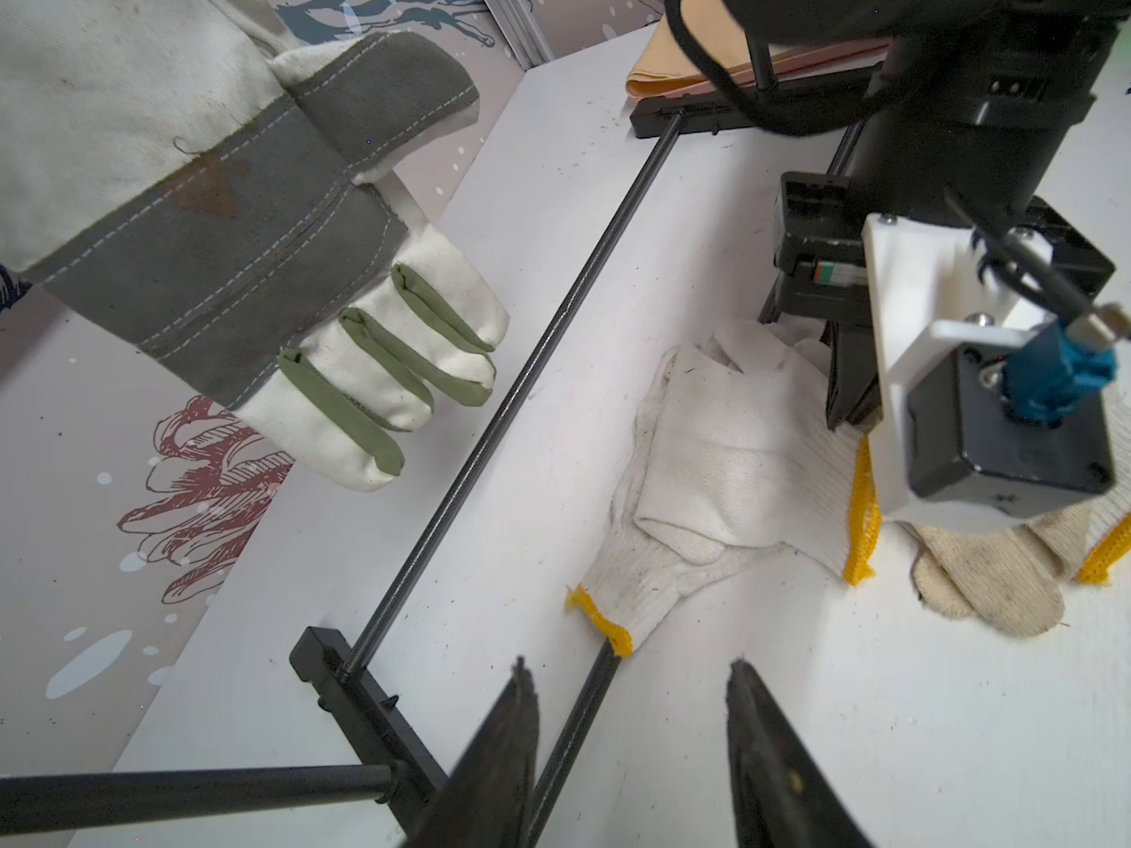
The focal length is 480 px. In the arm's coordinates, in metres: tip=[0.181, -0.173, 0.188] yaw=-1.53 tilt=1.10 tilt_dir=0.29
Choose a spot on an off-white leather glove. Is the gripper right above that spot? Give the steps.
Off-white leather glove: pixel (244, 220)
Going straight down, the gripper lands at: (791, 719)
Error right in the picture ≈ -0.155 m
Error up in the picture ≈ 0.168 m
Picture right, in the arm's axes = (cos(yaw), sin(yaw)) = (cos(-1.53), sin(-1.53)) = (0.041, -0.999)
Picture up, in the arm's axes = (-sin(yaw), cos(yaw)) = (0.999, 0.041)
Move = error right × picture right + error up × picture up = -0.155 × (0.041, -0.999) + 0.168 × (0.999, 0.041) = (0.161, 0.162) m
Target = tip + move = (0.181, -0.173) + (0.161, 0.162) = (0.342, -0.011) m
Length of the move = √(0.161² + 0.162²) = 0.228 m
Lined up (within 0.02 m)? 0.228 ≥ 0.02, so no
